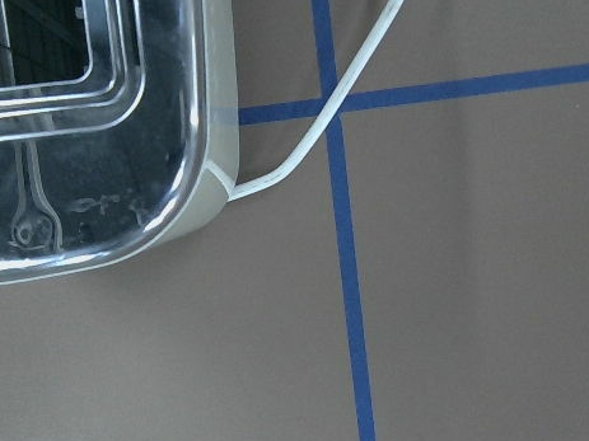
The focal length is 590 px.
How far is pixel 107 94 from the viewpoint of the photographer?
16.9cm

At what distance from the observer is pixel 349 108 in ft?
1.149

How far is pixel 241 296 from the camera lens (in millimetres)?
355

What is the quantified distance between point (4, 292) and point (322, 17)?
0.252 meters

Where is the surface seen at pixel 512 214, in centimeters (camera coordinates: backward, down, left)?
(-35.7, -0.3, -12.7)

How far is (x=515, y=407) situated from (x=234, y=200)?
21.2 cm

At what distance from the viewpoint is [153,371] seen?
35.6cm

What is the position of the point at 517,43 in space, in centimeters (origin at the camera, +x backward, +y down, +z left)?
(-35.1, -10.0, -12.6)

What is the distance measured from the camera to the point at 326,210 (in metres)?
0.353

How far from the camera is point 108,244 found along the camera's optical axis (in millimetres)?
173

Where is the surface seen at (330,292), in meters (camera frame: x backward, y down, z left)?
(-0.356, 0.044, -0.021)

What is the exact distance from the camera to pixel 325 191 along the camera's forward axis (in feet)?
1.158

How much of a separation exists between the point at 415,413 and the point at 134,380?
174 mm

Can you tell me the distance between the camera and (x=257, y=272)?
35.4cm

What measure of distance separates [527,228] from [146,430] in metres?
0.261

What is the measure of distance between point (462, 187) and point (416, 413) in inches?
5.50

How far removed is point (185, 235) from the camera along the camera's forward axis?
0.352 meters

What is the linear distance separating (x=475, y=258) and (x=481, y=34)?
0.128 meters
